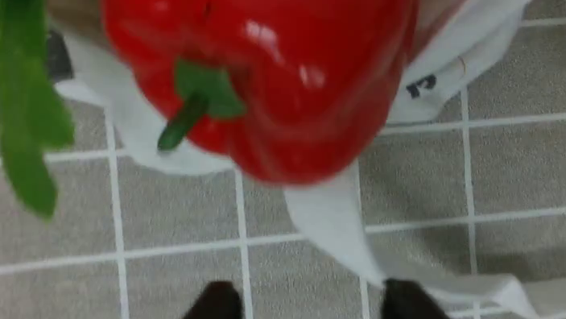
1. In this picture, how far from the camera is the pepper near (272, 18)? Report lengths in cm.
15.9
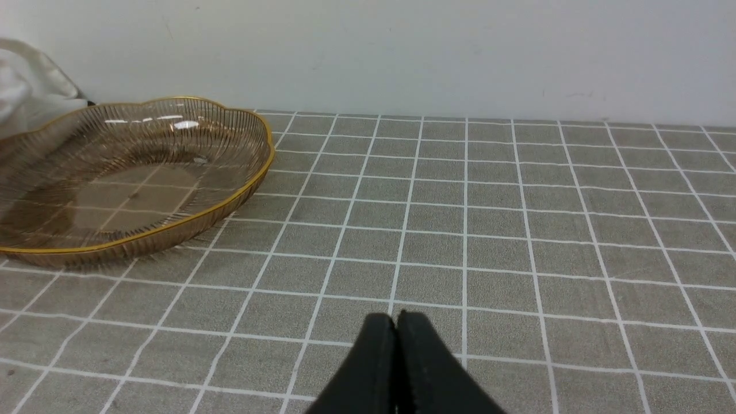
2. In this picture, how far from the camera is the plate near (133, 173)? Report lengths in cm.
47.7
